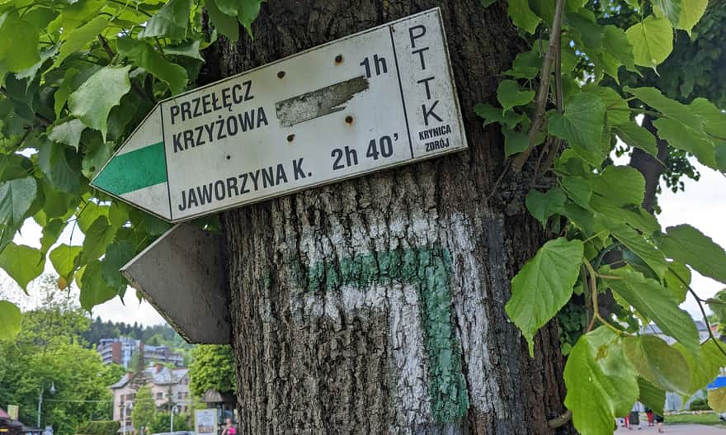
(1) Camera-to-green and white trail marker near [295, 124] range?
Solution: Approx. 1.25 meters
(2) Please compare the surface at [341, 152] and the green leaf near [544, 286] and say which is nearer to the camera.
Solution: The green leaf near [544, 286]
(3) In the actual world, the green and white trail marker near [295, 124] is how far from the green leaf near [544, 286]?
Solution: Approx. 0.42 meters
(4) Give me the range from the camera to the surface at [496, 262].
Solution: Approx. 1.19 meters
(5) How far is the surface at [293, 66] from where the picture was taken?
Solution: Approx. 1.27 meters
